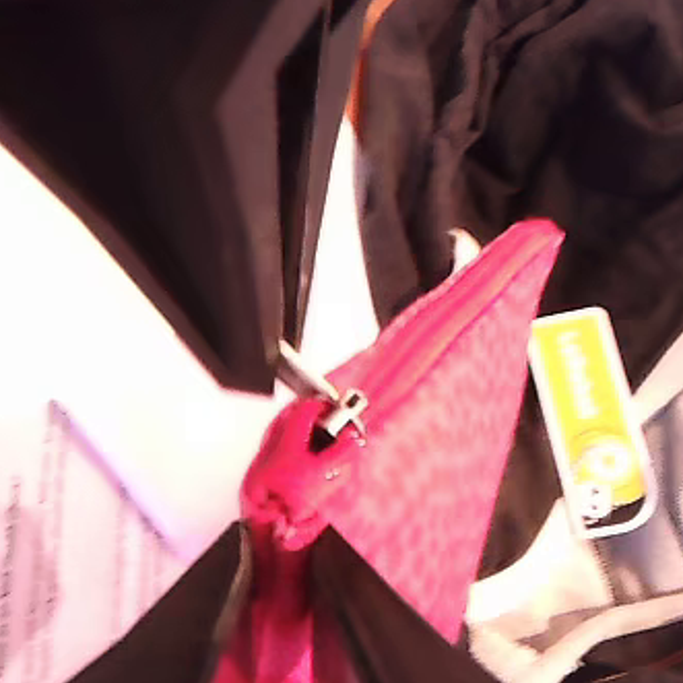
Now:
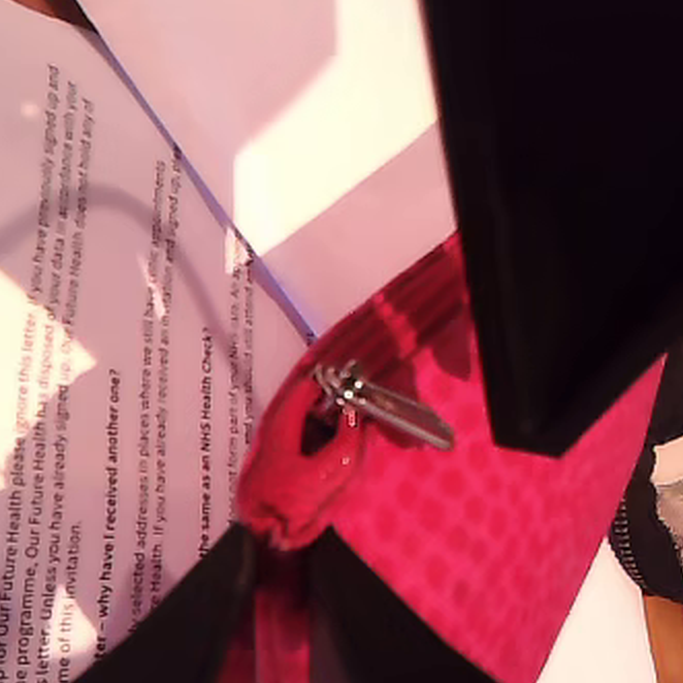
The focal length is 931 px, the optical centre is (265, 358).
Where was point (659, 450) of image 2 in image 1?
[475, 587]
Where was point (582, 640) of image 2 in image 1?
out of view
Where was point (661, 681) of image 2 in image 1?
out of view
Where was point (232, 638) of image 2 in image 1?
on the gripper
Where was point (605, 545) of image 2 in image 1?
out of view
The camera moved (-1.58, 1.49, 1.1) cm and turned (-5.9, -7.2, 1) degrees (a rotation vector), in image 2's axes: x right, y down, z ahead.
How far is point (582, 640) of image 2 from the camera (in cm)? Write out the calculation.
Same point in image 1: out of view, so can't triangulate
Estimated depth ≈ 29.7 cm
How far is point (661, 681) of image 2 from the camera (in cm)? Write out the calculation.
Same point in image 1: out of view, so can't triangulate
Estimated depth ≈ 32.1 cm
